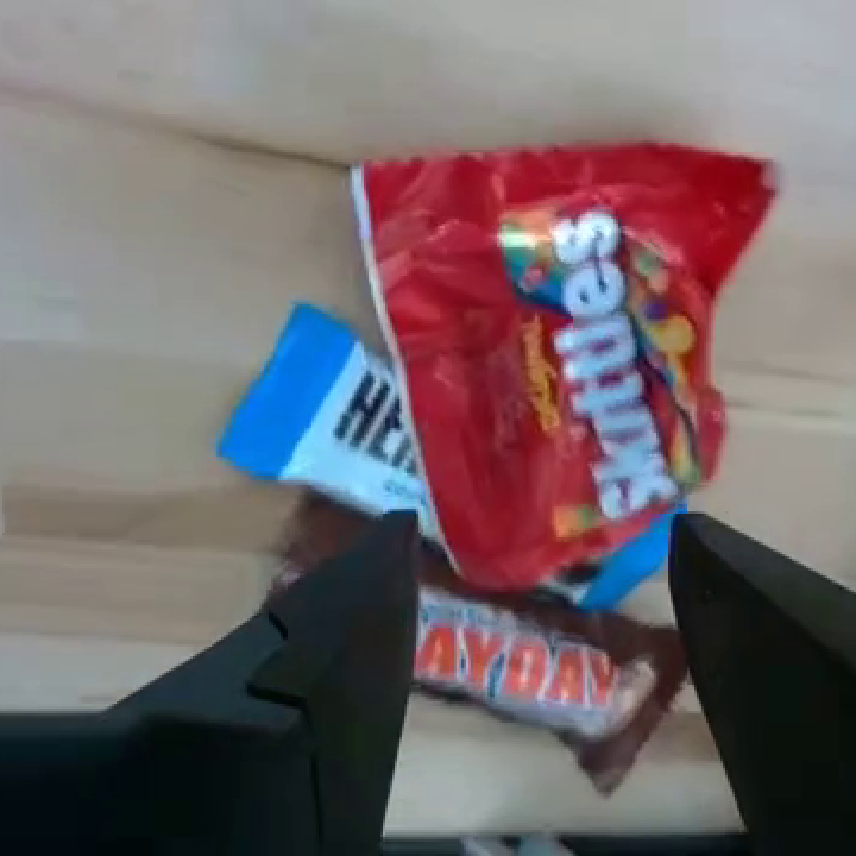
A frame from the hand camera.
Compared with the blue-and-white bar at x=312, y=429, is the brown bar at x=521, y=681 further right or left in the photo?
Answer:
right
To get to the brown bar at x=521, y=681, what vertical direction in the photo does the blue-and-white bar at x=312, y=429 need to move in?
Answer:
down
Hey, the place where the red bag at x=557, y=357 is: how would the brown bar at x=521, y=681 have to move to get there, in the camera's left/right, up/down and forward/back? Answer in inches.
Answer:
right 0.2 in, up 2.6 in, back 1.4 in
